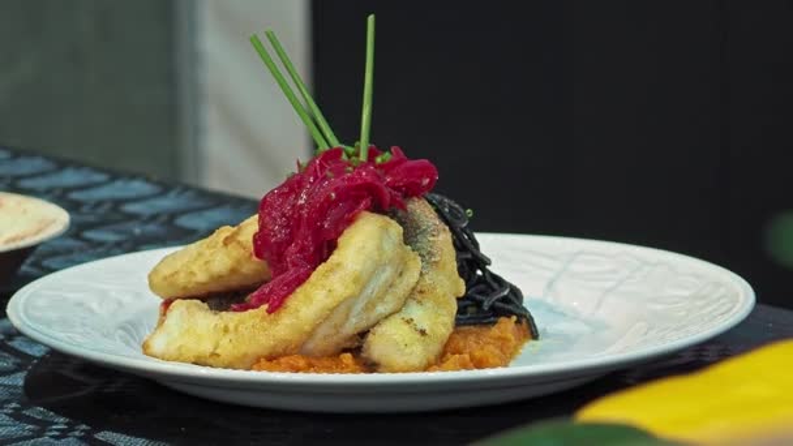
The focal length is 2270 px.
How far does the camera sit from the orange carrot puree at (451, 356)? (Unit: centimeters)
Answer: I'd estimate 88.4 cm.
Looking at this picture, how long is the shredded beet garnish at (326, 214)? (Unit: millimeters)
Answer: Roughly 93 mm.
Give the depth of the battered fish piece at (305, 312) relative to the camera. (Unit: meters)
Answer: Around 0.858 m.
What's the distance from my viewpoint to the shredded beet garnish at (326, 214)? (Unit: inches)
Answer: Estimated at 35.7 in.
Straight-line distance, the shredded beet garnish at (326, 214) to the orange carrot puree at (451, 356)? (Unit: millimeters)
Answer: Roughly 78 mm.
